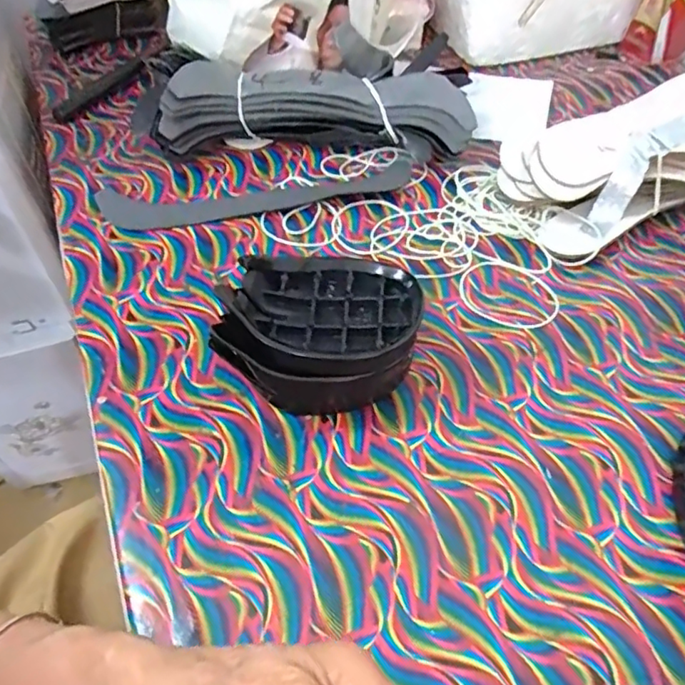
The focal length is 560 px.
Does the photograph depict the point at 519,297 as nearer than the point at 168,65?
Yes

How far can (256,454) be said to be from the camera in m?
0.376

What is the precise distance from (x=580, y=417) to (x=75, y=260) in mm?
427

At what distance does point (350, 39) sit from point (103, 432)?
17.45 inches

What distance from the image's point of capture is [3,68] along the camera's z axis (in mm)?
633

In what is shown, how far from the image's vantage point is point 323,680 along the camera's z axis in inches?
8.07

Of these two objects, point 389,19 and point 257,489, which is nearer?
point 257,489

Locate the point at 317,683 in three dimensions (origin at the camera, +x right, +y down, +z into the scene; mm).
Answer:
(-9, 123, 202)

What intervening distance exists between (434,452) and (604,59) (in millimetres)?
644

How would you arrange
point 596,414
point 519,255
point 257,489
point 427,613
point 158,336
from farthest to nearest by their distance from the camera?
1. point 519,255
2. point 158,336
3. point 596,414
4. point 257,489
5. point 427,613

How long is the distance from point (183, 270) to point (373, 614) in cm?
31.0

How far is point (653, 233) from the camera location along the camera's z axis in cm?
52.4

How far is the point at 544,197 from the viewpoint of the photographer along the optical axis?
525mm

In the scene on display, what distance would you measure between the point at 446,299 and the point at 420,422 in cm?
12.1

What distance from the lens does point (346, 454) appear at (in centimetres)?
37.8

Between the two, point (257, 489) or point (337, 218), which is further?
point (337, 218)

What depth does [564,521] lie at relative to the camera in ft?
1.152

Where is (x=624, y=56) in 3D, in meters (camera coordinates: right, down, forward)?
(0.369, -0.374, 0.733)

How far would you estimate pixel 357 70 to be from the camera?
590 millimetres

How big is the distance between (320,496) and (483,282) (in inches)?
9.21

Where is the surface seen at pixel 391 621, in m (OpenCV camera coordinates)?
(0.027, 0.157, 0.316)

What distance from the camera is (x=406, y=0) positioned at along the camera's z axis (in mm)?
720

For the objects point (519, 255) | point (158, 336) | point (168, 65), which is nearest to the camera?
point (158, 336)
